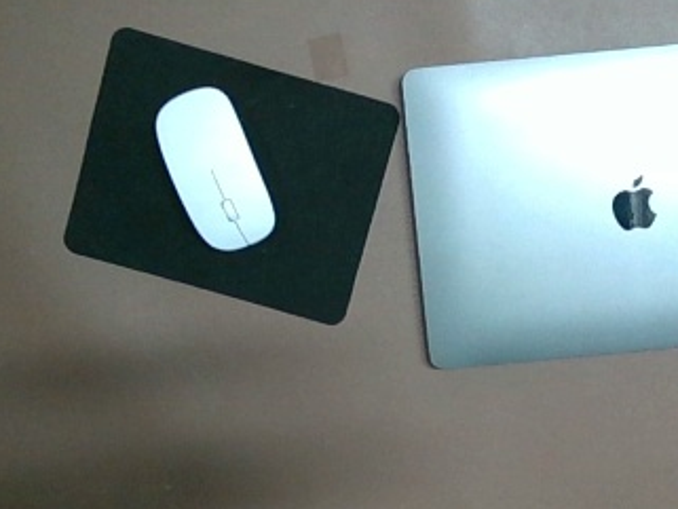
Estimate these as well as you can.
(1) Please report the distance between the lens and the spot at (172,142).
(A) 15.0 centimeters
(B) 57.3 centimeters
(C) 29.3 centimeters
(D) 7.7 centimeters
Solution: (B)
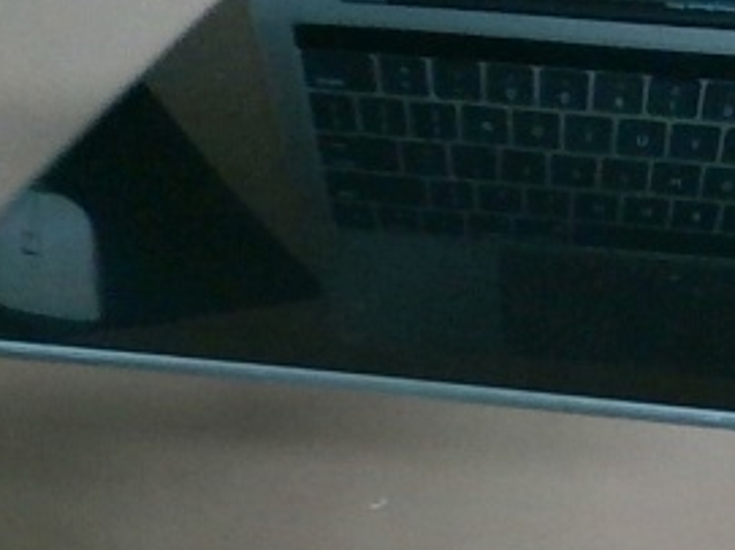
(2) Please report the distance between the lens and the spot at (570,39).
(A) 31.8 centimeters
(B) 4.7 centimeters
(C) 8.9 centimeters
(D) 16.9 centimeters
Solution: (A)
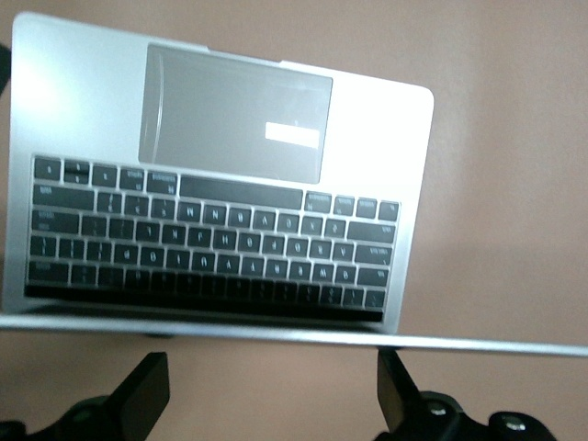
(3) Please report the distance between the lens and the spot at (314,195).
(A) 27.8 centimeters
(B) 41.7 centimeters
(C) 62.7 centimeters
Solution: (A)
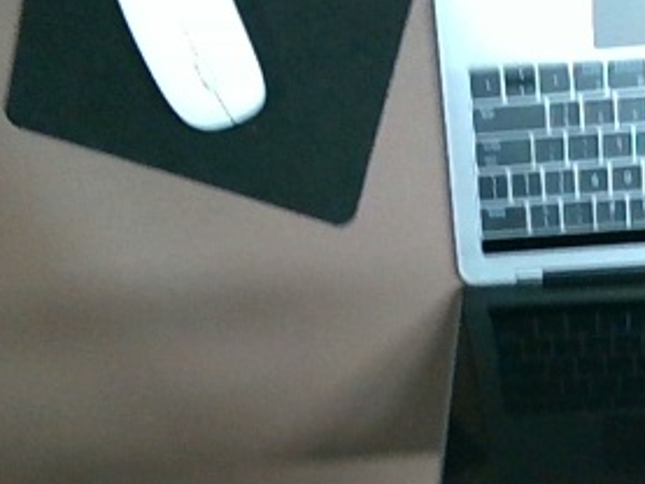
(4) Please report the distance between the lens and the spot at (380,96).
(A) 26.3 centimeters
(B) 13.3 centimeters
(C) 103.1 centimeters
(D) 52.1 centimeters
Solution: (D)
